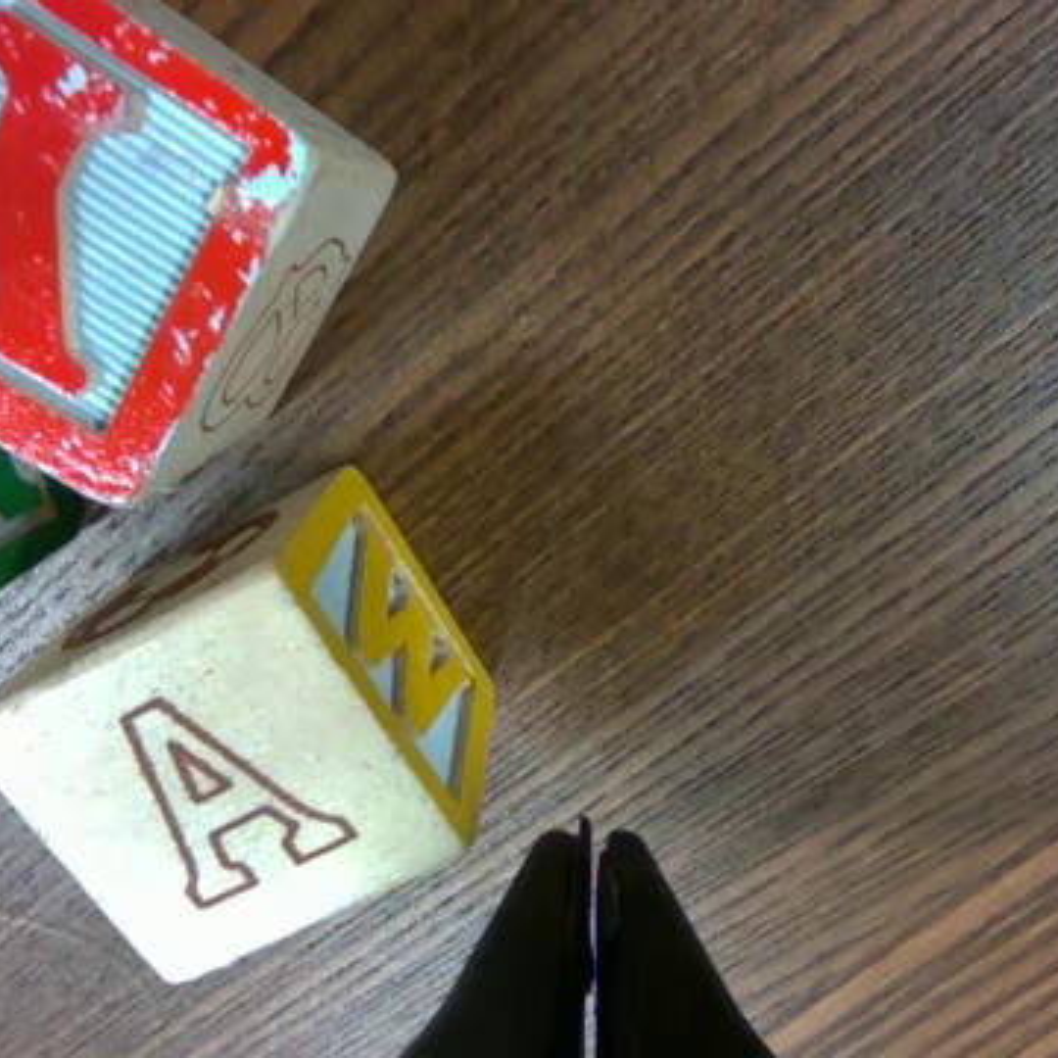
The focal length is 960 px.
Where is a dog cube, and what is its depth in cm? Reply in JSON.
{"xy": [233, 745], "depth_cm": 7.4}
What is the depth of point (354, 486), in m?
0.094
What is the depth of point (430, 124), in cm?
8.8
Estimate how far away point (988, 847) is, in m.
0.114
